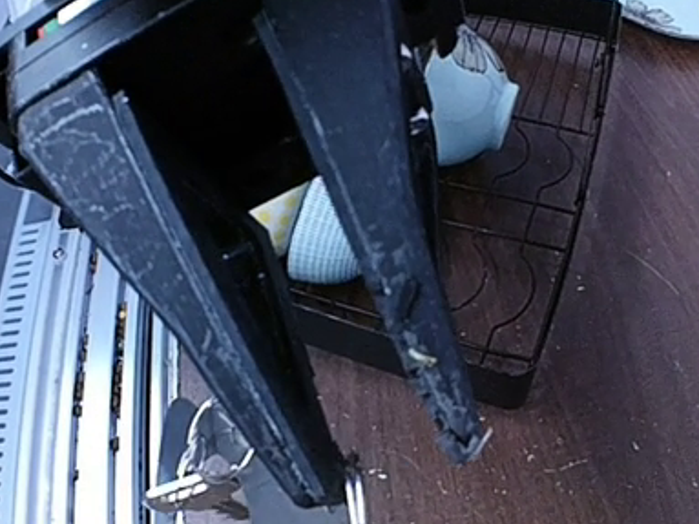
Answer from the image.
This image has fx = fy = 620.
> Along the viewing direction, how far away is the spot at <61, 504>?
Its depth is about 0.353 m.
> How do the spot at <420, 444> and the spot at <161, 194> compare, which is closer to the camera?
The spot at <161, 194> is in front.
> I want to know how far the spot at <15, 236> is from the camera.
I'd estimate 0.484 m.
